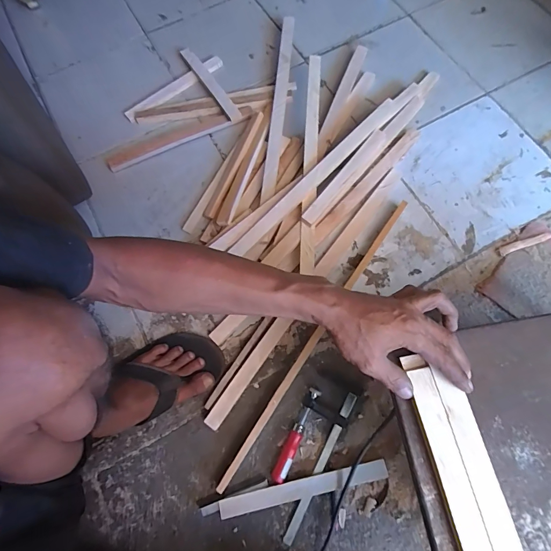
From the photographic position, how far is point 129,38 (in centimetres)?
84.1

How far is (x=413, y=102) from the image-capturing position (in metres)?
0.766

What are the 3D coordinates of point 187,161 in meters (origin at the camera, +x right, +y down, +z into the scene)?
(-0.190, -0.246, 0.757)

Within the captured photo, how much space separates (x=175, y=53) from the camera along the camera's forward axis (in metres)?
0.863

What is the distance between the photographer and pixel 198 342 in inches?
24.31

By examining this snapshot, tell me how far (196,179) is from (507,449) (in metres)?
0.683

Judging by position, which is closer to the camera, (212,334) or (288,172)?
(212,334)

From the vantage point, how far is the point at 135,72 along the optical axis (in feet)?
2.684

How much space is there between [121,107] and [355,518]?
2.992 ft

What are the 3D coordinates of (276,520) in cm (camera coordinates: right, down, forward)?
(0.1, 37.8, 54.3)

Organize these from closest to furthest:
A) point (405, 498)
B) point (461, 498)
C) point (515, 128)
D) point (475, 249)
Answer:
point (461, 498), point (405, 498), point (475, 249), point (515, 128)

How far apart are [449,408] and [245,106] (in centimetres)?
70.3

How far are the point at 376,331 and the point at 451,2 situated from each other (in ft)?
3.257

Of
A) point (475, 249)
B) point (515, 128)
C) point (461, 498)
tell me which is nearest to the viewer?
point (461, 498)

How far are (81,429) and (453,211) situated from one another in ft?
2.306

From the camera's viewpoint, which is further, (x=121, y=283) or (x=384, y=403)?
(x=384, y=403)

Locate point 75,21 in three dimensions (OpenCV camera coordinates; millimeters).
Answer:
(-522, -662, 917)

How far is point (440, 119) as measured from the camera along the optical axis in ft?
2.544

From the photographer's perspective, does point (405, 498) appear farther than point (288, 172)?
No

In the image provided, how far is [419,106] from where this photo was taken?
0.772 metres

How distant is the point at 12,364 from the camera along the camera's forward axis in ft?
0.647

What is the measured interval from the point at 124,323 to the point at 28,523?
1.075 ft

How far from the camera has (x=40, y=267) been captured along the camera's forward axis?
0.867ft
